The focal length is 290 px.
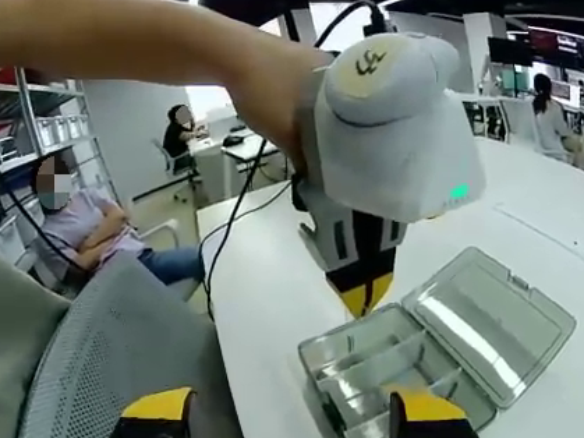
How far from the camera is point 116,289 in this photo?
26.2 centimetres

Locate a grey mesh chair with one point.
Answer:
(94, 370)

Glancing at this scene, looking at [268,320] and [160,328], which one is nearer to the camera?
[160,328]

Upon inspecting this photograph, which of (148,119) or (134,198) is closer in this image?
(148,119)

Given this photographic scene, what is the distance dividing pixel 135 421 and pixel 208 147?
2.482 metres

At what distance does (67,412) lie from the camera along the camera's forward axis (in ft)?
0.422

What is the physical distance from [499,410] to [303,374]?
203 mm

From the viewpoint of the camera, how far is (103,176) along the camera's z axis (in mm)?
3359

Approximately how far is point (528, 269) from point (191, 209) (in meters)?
3.292

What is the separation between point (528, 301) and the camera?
0.214 m

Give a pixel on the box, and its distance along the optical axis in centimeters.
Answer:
(365, 370), 22.8 centimeters

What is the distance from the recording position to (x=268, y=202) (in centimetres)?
75.2

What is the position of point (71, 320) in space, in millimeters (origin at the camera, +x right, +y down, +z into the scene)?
(-195, 81, 194)

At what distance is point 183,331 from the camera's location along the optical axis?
319mm

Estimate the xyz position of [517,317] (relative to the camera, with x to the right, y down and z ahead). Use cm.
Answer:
(22.3, 8.5, 21.3)

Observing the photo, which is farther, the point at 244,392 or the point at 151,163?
the point at 151,163

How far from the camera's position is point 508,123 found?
1.682m

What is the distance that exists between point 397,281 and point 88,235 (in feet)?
3.859

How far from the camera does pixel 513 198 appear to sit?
540mm
